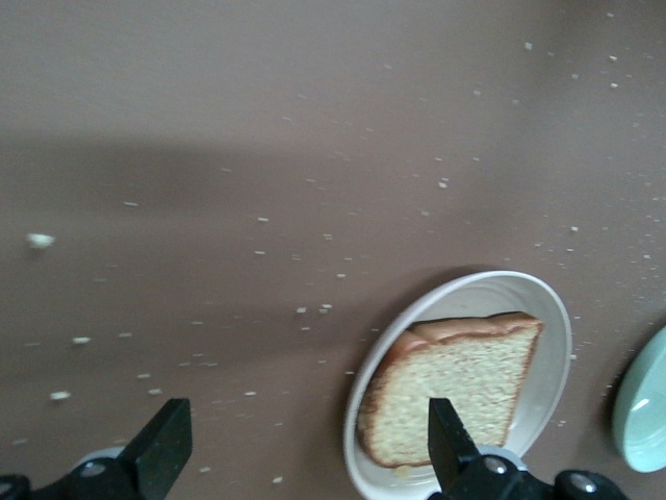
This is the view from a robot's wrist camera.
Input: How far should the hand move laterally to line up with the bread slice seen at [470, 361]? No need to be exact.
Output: 0.10 m to the right
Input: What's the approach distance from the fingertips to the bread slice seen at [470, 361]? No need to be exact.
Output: Roughly 0.12 m
